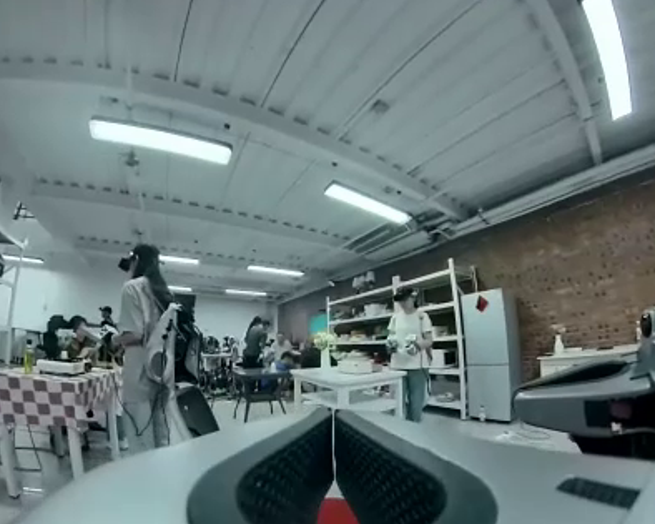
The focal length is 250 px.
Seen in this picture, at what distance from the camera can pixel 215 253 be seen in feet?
15.89

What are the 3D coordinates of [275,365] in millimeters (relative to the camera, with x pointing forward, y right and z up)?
(2983, -664, -1292)

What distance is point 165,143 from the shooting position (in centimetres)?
175.8

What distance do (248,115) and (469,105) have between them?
1.90m

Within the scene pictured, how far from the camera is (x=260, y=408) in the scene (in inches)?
130.46

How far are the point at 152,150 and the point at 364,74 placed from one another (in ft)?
7.15

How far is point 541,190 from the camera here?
246.3 cm

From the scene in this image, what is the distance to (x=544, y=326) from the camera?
2.48 m

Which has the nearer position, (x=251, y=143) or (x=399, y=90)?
(x=399, y=90)

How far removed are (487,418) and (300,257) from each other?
4206mm

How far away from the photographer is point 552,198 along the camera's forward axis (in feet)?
8.14

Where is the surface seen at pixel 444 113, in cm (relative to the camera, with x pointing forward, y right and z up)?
(204.3, 105.6, 136.7)

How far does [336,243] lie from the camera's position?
15.049 feet

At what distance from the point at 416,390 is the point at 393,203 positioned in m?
2.50

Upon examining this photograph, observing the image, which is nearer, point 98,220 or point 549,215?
point 549,215

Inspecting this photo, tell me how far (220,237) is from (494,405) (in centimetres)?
472.8

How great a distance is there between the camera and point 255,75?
66.50 inches

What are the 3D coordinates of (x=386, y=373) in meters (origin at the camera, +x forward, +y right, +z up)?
(1.739, 0.440, -0.824)

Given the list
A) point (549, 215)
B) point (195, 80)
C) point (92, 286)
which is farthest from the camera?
point (92, 286)

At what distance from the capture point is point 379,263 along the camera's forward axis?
5.08m

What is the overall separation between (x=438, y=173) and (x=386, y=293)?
2114mm

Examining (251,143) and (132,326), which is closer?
(132,326)

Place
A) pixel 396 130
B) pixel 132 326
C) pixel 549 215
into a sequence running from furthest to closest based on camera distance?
pixel 549 215 → pixel 396 130 → pixel 132 326
